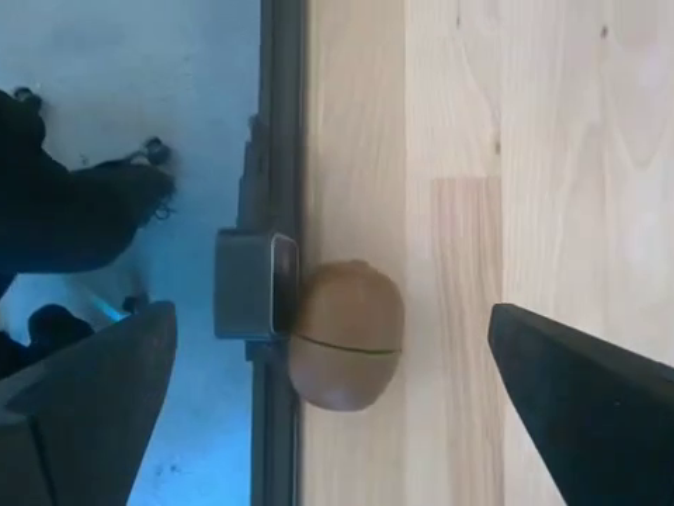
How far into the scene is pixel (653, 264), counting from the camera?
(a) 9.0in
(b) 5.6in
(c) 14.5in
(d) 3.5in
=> (a)
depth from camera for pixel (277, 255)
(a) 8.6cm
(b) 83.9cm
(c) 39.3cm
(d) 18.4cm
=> (d)
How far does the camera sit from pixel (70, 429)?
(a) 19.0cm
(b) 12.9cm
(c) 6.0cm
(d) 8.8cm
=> (c)
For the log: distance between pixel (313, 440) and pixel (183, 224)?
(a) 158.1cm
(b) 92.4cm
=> (b)
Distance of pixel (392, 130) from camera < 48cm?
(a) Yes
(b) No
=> (a)
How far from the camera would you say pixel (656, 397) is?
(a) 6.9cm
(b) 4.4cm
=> (a)
